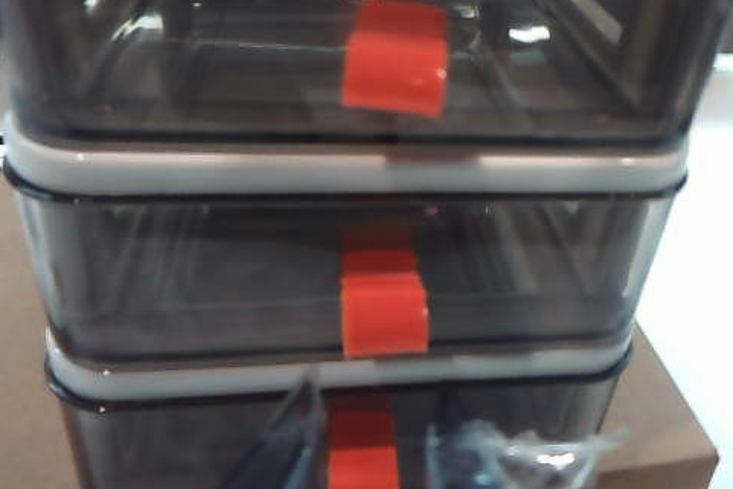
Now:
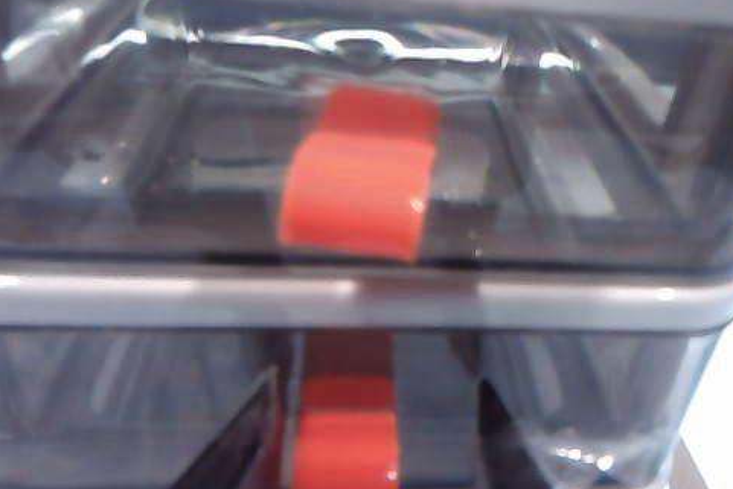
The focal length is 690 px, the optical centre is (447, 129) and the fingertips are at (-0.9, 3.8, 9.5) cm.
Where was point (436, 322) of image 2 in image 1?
[449, 185]
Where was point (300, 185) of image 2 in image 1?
[355, 59]
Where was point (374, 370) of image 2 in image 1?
[397, 246]
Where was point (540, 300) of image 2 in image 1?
[530, 167]
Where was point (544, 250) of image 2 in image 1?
[530, 129]
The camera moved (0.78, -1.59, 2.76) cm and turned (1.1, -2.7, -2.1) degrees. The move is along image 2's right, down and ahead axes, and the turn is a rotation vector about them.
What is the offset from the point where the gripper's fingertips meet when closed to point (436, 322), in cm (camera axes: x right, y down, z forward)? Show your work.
Match in image 1: (449, 185)
Lens distortion: small
With the camera's turn undone = (449, 185) rotated by (-1.1, 2.7, 2.1) degrees = (479, 199)
Shift in y = 199 - 322 = -123 px
Pixels from centre = 199 - 129 = 70 px
Depth = (focal length · move down - pixels from centre · move ahead) / shift = (690 · (-1.59) - 70 · 2.76) / (-123) = (-1097.1 - 193.2) / (-123) = -1290.3 / (-123) = 10.5 cm
Right of the camera = (x - centre x) · depth / focal length = (436 - 447) · 10.5 / 690 = -0.2 cm
Down from the camera = (y - centre y) · depth / focal length = (322 - 129) · 10.5 / 690 = 2.9 cm
From the fingertips = (right, down, depth) - fingertips = (-0.2, 2.9, 10.5) - (-0.9, 3.8, 9.5) = (0.7, -0.9, 1.0) cm
Would the fingertips close on that exact spot? maybe
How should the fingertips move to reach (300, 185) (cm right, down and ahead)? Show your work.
Match in image 1: (355, 59)
Lens distortion: small
With the camera's turn undone = (355, 59) rotated by (-1.1, 2.7, 2.1) degrees = (390, 70)
Shift in y = 70 - 185 = -115 px
Pixels from centre = 70 - 129 = -59 px
Depth = (focal length · move down - pixels from centre · move ahead) / shift = (690 · (-1.59) - (-59) · 2.76) / (-115) = (-1097.1 - (-162.84)) / (-115) = -934.26 / (-115) = 8.1 cm
Right of the camera = (x - centre x) · depth / focal length = (300 - 447) · 8.1 / 690 = -1.7 cm
Down from the camera = (y - centre y) · depth / focal length = (185 - 129) · 8.1 / 690 = 0.7 cm
From the fingertips = (right, down, depth) - fingertips = (-1.7, 0.7, 8.1) - (-0.9, 3.8, 9.5) = (-0.8, -3.1, -1.4) cm
Would the fingertips close on that exact spot? no
